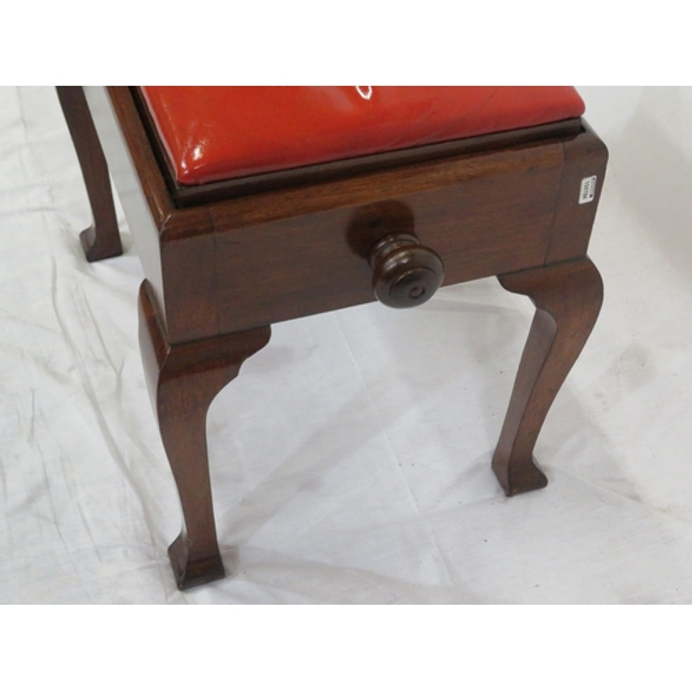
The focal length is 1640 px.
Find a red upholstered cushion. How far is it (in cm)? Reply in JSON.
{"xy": [334, 121], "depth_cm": 127.2}
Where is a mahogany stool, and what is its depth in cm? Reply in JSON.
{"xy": [337, 233], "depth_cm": 129.9}
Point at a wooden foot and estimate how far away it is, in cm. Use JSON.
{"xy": [187, 425], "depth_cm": 139.1}
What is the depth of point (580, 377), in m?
1.784
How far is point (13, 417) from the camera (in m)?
1.707
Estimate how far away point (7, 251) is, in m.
1.880
